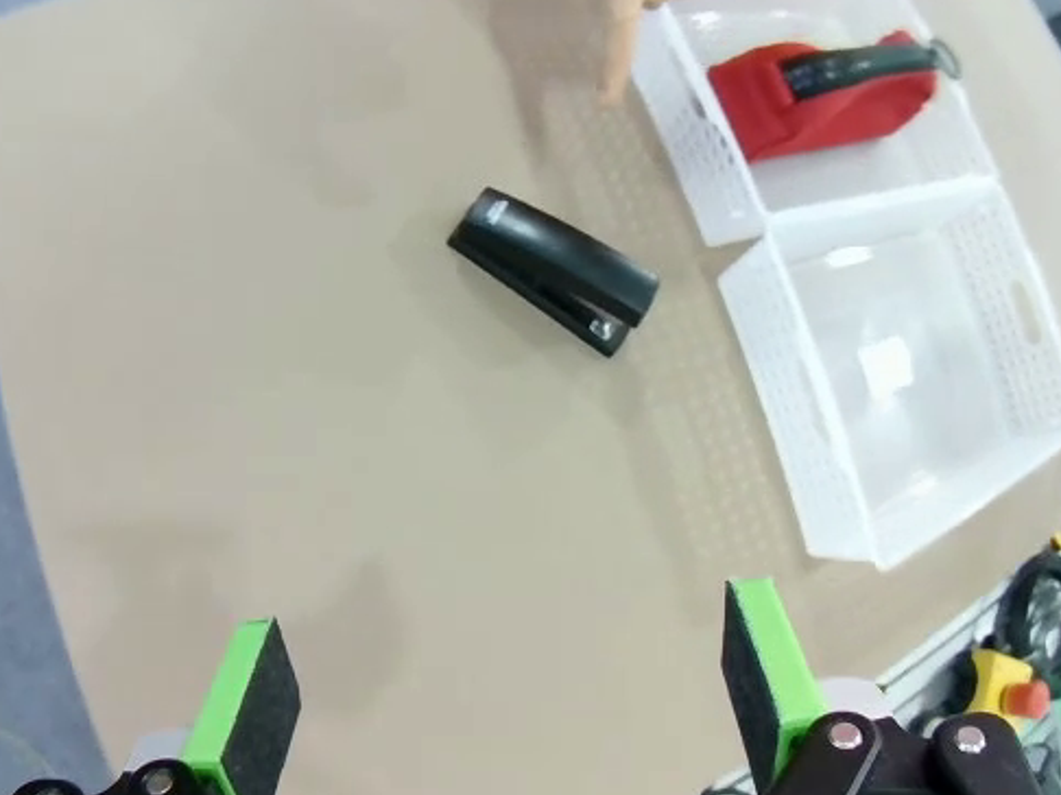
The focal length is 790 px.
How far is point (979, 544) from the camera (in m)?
0.52
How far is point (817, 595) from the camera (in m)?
0.47
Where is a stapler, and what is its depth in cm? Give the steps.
Pixel: (553, 269)
Edges: (470, 209), (639, 322)
Apparent size = √((639 − 470)² + (322 − 209)²) = 203 px
Physical size ≈ 11.1 cm
Distance from the camera = focal length × physical size / apparent size = 790 × 11.1 / 203 = 43.2 cm
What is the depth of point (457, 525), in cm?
42.5
